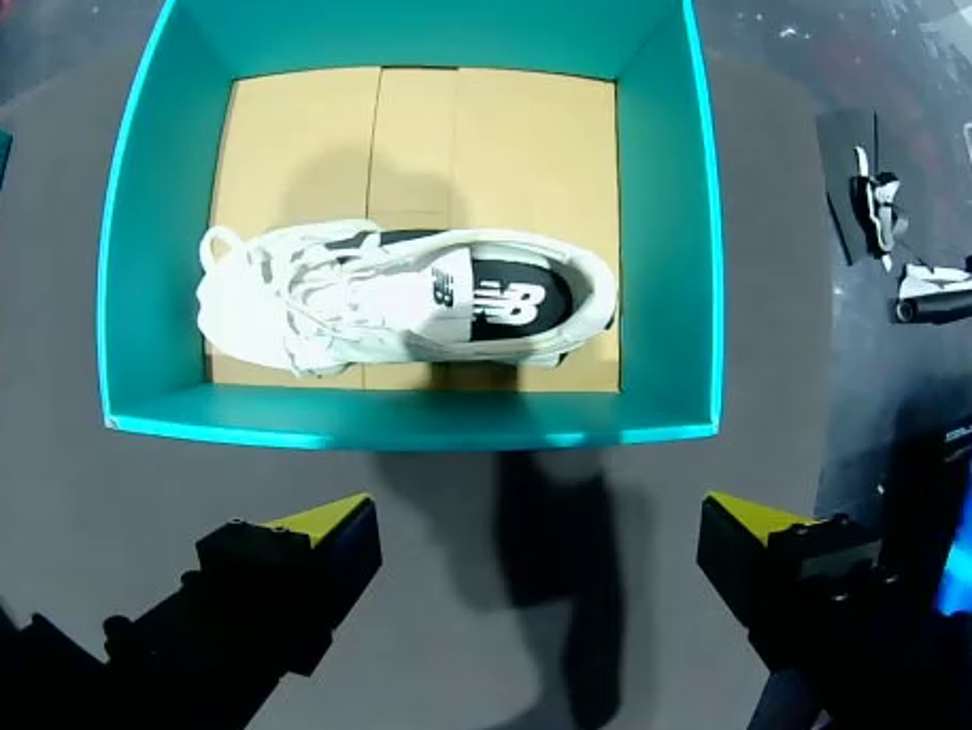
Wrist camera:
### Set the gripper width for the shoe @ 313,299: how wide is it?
Around 7 centimeters.

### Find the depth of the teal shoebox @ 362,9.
Around 24 centimeters.

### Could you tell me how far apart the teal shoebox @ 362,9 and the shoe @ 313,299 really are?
Around 21 centimeters.

